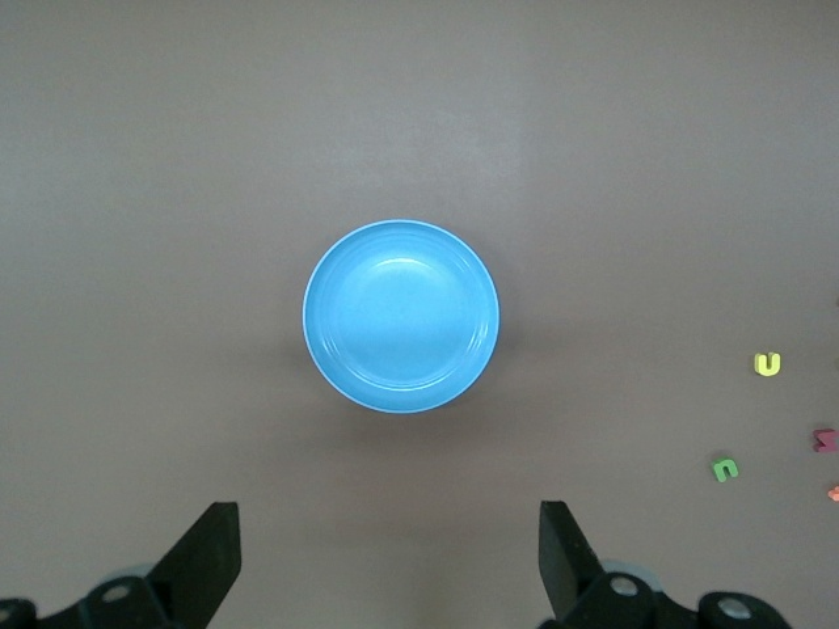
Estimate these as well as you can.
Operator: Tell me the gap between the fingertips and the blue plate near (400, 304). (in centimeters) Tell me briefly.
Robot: Close to 37.0 centimeters.
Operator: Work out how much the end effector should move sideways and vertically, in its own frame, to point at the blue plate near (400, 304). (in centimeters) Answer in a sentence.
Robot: Move the gripper 1.4 centimeters left and 4.6 centimeters up.
